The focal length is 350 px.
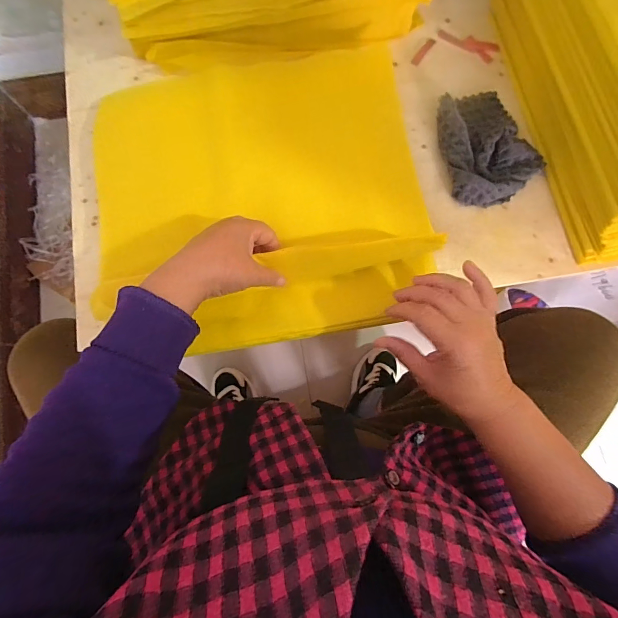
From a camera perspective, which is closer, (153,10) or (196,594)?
(196,594)

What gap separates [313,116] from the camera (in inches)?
16.23

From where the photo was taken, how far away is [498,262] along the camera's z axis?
1.388ft

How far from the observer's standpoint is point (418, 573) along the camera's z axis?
17.7 cm

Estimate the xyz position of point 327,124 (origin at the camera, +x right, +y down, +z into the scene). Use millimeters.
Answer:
(21, -214, 411)

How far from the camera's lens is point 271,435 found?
32.5cm

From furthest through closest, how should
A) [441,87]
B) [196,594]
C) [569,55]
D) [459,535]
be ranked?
[441,87], [569,55], [459,535], [196,594]

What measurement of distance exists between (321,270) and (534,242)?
26.0cm

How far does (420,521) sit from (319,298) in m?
0.224

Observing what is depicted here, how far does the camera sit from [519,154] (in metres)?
0.420

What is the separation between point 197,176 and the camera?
40.1cm

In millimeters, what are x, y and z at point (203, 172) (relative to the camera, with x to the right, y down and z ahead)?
(-121, -157, 403)

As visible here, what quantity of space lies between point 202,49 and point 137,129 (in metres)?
0.153

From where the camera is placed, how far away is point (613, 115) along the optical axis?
32.5 cm

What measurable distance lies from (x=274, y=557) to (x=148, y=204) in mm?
356

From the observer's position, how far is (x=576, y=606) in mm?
185

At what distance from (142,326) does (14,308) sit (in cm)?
72.4

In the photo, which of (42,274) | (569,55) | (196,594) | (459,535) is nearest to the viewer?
(196,594)

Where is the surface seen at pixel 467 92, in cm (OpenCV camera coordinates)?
(20.3, -27.8, 45.9)

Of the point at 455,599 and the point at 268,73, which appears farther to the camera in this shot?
the point at 268,73

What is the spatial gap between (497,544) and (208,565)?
16.7 cm

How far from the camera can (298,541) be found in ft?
0.617

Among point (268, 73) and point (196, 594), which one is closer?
point (196, 594)
